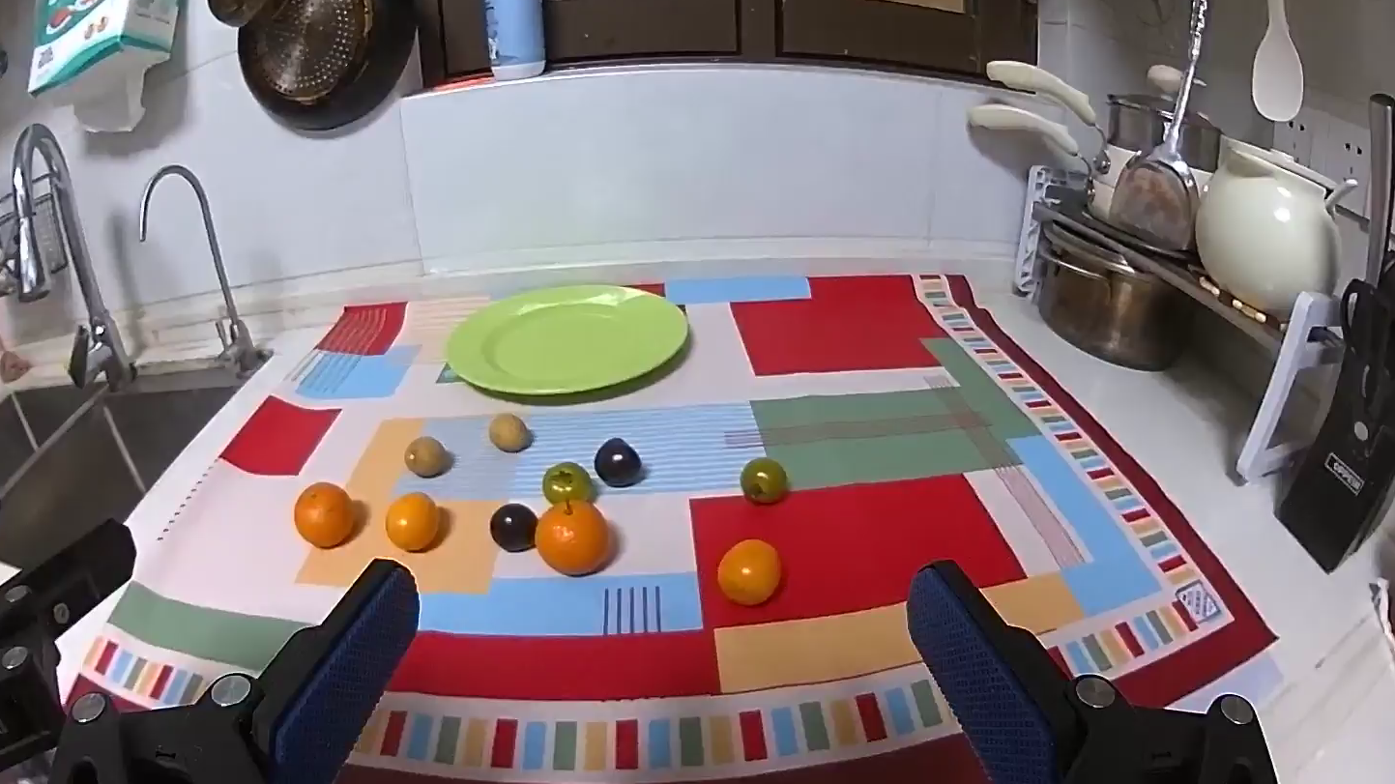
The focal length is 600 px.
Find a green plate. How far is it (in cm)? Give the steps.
Pixel: (582, 337)
Edges: (448, 357), (686, 323)
Size in pixels = √((686 - 448)² + (357 - 323)²) = 240 px
Physical size ≈ 21.5 cm
Distance from the camera = focal length · physical size / size in pixels = 600 · 21.5 / 240 = 53.8 cm
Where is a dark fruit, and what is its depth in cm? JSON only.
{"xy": [619, 464], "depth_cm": 35.9}
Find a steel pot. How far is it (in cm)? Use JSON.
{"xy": [1108, 307], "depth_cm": 47.0}
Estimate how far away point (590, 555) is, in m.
0.294
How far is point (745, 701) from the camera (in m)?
0.236
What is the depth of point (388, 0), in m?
0.446
